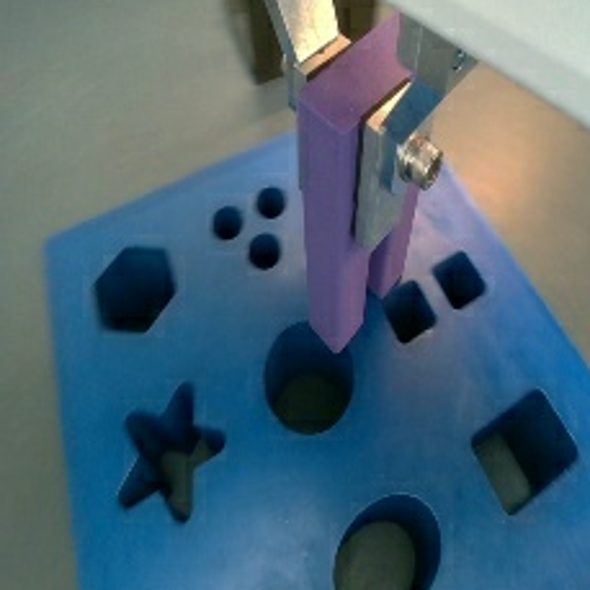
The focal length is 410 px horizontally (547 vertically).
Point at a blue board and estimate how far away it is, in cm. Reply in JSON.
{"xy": [179, 328], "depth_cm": 19.9}
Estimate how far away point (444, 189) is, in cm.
24.1
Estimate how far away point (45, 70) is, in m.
0.361
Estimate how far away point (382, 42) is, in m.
0.133
